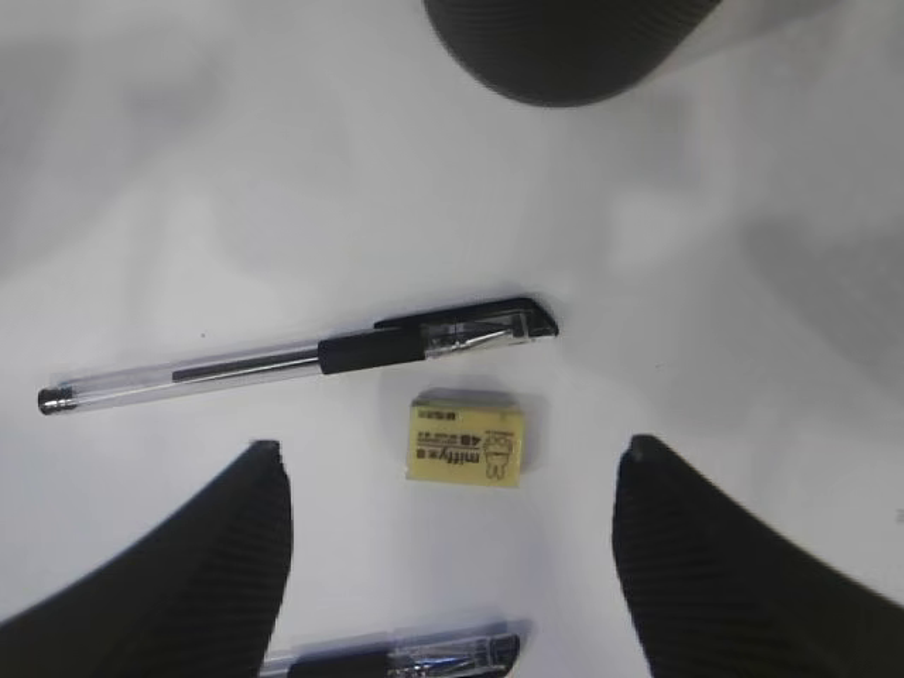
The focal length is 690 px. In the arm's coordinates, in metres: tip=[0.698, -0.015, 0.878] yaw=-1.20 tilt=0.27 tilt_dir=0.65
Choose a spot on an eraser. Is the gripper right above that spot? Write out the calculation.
Eraser: pixel (466, 439)
Going straight down, the gripper lands at: (464, 355)
Offset right in the image ~ 0.001 m
Offset up in the image ~ -0.022 m
Image right, in the arm's axes = (cos(yaw), sin(yaw)) = (cos(-1.20), sin(-1.20)) = (0.362, -0.932)
Image up, in the arm's axes = (-sin(yaw), cos(yaw)) = (0.932, 0.362)
Move = offset right * image right + offset up * image up = 0.001 * (0.362, -0.932) + (-0.022) * (0.932, 0.362) = (-0.020, -0.009) m
New position = tip + move = (0.698, -0.015) + (-0.020, -0.009) = (0.678, -0.024) m
Distance to move = sqrt((-0.020)**2 + (-0.009)**2) = 0.022 m
Lined up (within 0.02 m)? 0.022 >= 0.02, so no
